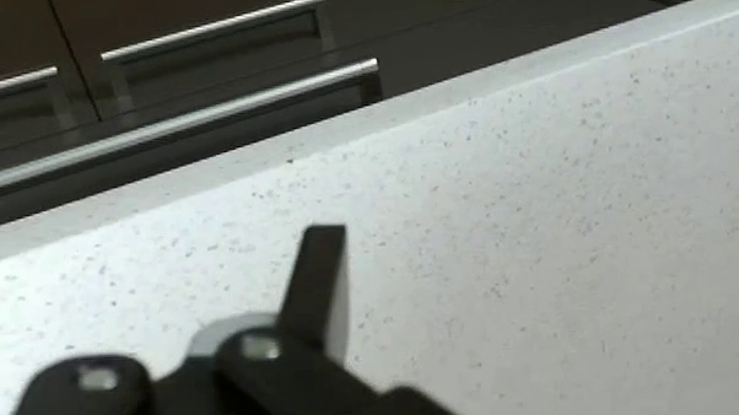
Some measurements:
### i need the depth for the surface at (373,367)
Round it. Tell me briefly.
56 centimeters.

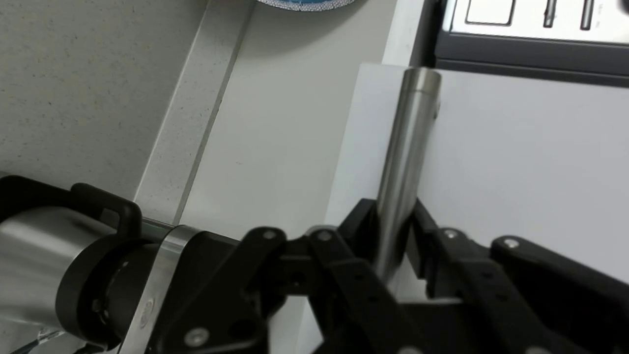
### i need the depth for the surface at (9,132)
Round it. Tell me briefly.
50 centimeters.

